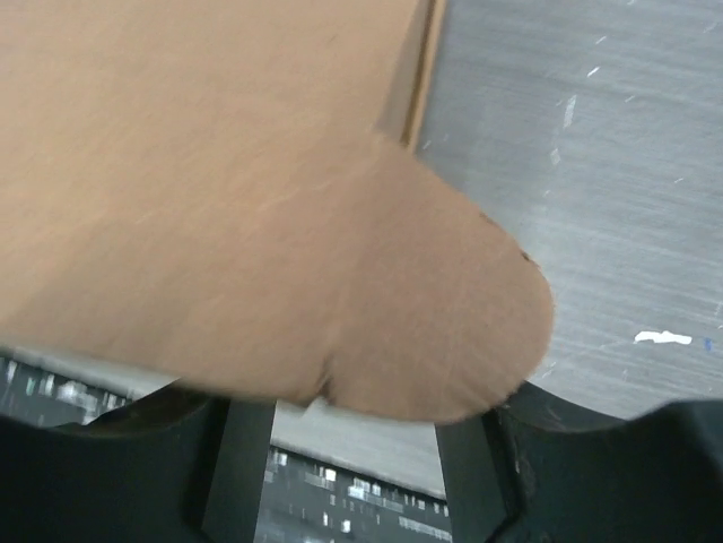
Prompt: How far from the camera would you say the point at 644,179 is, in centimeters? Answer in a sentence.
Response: The camera sees the point at 644,179 at a depth of 26.1 cm.

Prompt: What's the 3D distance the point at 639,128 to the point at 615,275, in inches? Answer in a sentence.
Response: The vector from the point at 639,128 to the point at 615,275 has a length of 3.4 in.

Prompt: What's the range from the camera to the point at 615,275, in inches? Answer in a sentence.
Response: The z-distance from the camera to the point at 615,275 is 10.7 in.

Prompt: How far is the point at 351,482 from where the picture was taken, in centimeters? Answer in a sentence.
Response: From the lens, the point at 351,482 is about 31.8 cm away.

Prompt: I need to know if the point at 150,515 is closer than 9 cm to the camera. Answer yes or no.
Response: yes

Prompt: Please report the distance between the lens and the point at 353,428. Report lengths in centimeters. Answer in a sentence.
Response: The point at 353,428 appears at a camera distance of 31.2 cm.

